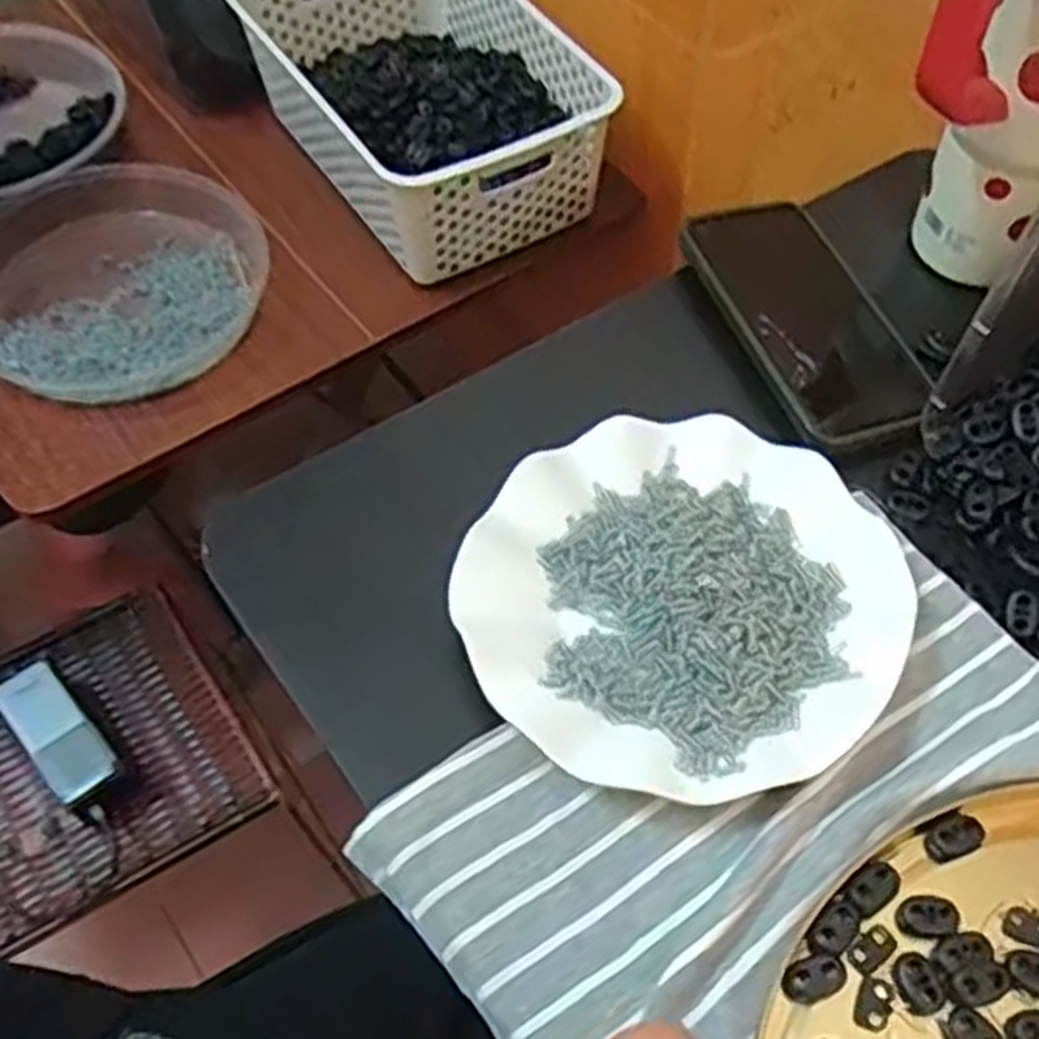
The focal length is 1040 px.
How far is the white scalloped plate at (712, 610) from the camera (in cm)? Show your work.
Opposite edges: (449, 610), (917, 610)
Real size: about 19.8 cm
Size in pixels = 917 - 449 = 468 px
Distance from the camera = focal length * real size / size in pixels = 1040 * 19.8 / 468 = 44.0 cm
